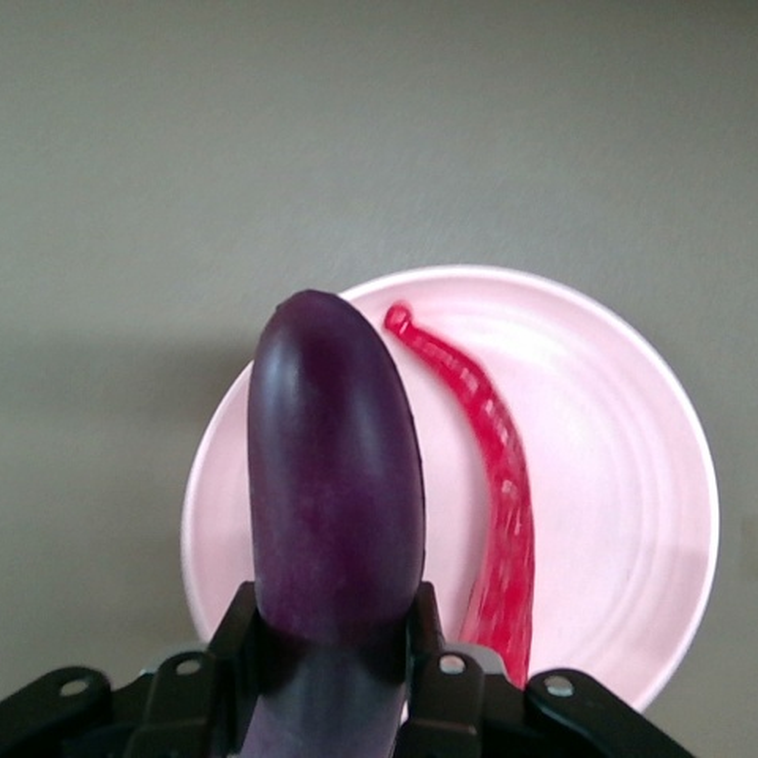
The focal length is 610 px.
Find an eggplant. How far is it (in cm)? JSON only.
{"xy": [333, 454], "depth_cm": 12.2}
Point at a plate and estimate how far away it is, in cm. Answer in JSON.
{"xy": [626, 501], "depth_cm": 24.2}
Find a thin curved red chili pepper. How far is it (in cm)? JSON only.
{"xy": [499, 611], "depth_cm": 24.3}
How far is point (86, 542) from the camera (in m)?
0.243
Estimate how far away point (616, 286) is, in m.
0.244
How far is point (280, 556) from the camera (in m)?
0.131
